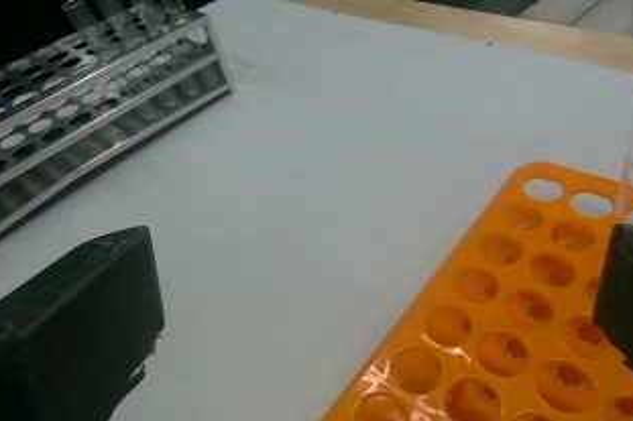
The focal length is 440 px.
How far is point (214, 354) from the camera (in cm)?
23.5
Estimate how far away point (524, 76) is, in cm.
36.5
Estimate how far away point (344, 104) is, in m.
0.379
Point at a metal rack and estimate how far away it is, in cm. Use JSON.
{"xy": [33, 125], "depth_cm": 34.0}
